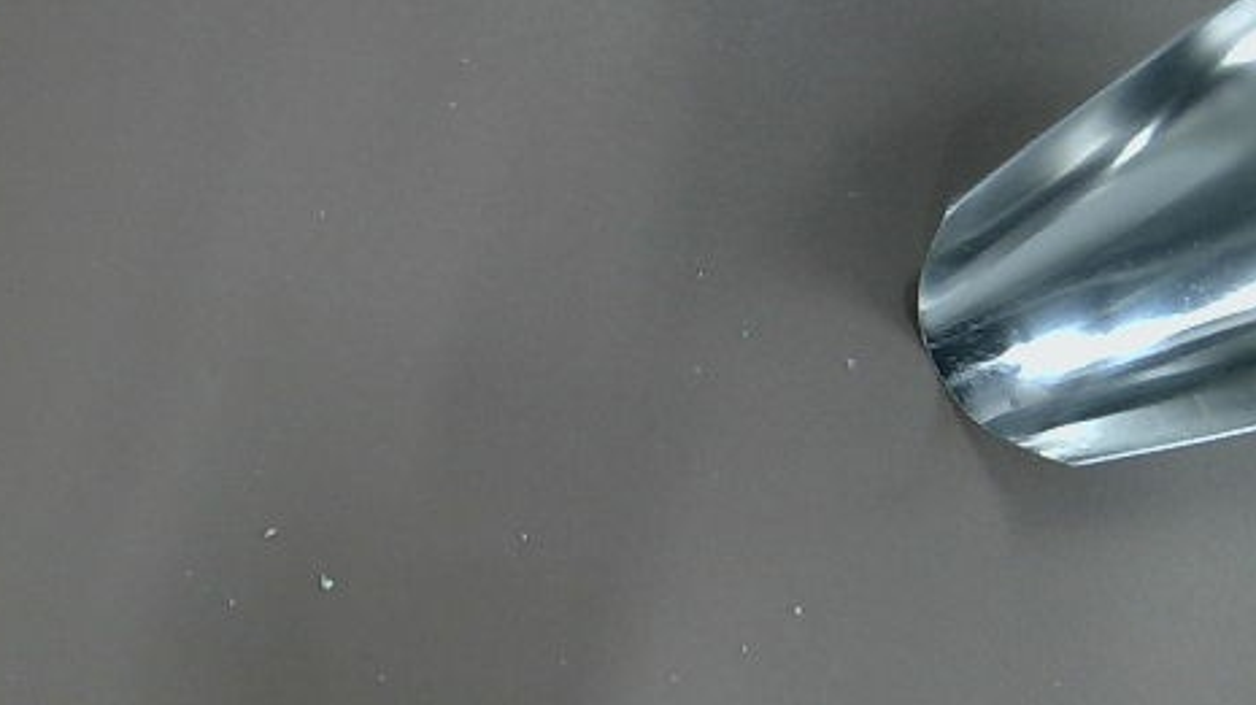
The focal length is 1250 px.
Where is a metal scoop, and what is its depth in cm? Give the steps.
Location: (1189, 268)
Edge pixels: (1156, 55), (1243, 431)
Size in pixels = √((1243 − 1156)² + (431 − 55)²) = 386 px
True size ≈ 9.3 cm
Depth = focal length × true size ÷ size in pixels = 1250 × 9.3 ÷ 386 = 30.1 cm
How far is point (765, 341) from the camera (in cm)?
31.8
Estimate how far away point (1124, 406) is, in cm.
30.3
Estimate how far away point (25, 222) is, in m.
0.329
